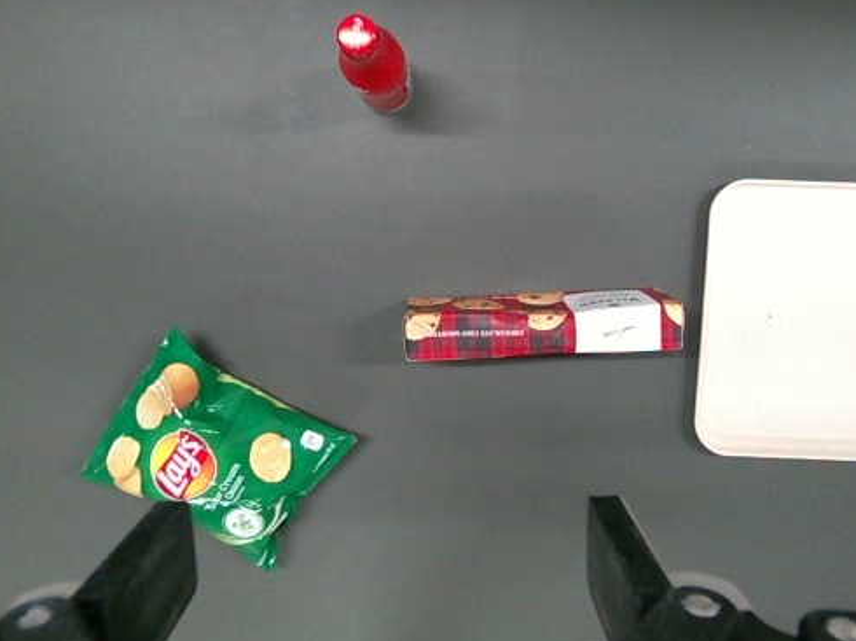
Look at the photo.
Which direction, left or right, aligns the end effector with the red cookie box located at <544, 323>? right
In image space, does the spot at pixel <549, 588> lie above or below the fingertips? below
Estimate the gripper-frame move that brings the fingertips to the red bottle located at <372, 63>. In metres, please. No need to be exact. left 0.03 metres, up 0.15 metres, forward 0.32 metres
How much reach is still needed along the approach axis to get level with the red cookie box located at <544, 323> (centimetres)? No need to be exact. 38 centimetres
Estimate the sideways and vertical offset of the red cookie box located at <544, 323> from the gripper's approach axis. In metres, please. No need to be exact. right 0.10 metres, down 0.04 metres
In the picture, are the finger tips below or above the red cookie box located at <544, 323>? below
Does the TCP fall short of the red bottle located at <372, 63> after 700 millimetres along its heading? no
